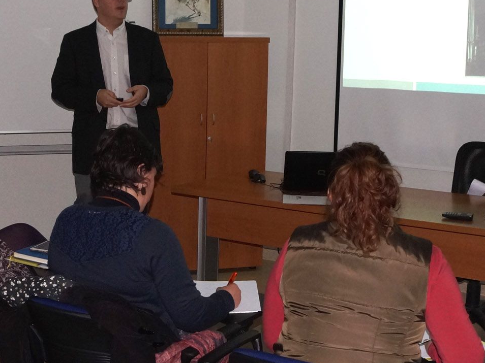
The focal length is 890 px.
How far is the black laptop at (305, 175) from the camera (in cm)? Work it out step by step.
Edge pixels: (284, 159), (334, 159)
True size ≈ 24.7 cm
Size in pixels = 334 - 284 = 50 px
Distance = focal length * true size / size in pixels = 890 * 24.7 / 50 = 439.7 cm
